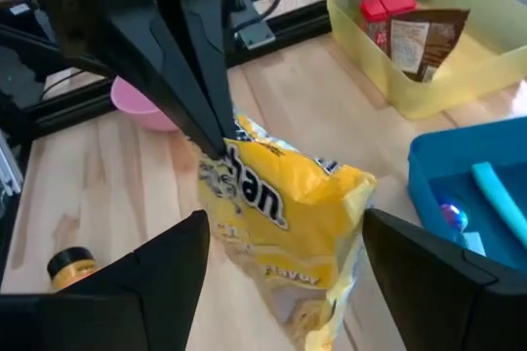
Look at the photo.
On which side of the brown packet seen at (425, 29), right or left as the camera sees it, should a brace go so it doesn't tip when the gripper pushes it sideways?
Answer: right
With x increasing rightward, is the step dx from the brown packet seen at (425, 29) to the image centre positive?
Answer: no
